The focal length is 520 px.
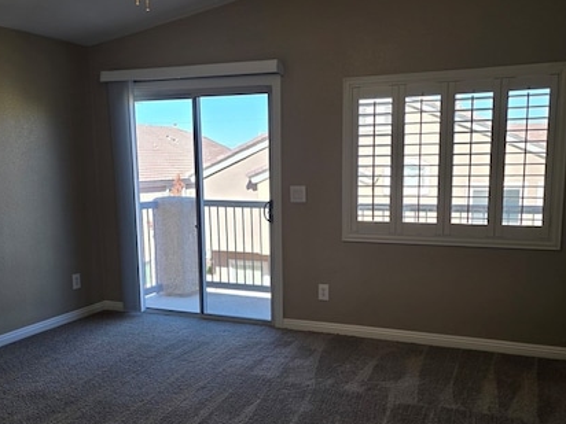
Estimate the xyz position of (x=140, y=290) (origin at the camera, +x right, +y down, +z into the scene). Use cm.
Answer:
(-134, 74, 485)

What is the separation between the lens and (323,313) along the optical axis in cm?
424

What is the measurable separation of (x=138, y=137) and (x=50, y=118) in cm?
74

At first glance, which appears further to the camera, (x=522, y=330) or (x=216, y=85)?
(x=216, y=85)

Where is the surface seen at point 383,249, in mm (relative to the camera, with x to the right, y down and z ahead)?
(783, 292, 3987)

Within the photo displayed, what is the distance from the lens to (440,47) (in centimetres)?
374

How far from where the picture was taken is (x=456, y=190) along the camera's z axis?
12.2 feet

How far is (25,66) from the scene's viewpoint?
425 cm

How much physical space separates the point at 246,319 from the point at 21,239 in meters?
1.97

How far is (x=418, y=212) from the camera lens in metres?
3.84

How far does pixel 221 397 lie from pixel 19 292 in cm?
217

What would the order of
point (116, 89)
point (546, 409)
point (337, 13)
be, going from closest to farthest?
point (546, 409), point (337, 13), point (116, 89)

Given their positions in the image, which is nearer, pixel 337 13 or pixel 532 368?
pixel 532 368

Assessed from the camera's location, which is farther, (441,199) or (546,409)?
(441,199)

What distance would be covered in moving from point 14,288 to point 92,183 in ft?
4.02

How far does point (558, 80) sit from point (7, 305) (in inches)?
171

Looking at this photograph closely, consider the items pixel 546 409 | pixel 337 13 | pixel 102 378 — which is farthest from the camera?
pixel 337 13

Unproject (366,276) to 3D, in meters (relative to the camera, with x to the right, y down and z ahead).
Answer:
(0.66, 0.52, 4.06)

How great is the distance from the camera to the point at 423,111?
3.77 meters

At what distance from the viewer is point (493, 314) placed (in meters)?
3.71

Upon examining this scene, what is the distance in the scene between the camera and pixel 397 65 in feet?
12.6

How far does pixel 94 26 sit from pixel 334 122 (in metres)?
2.12

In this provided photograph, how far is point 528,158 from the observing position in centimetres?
352
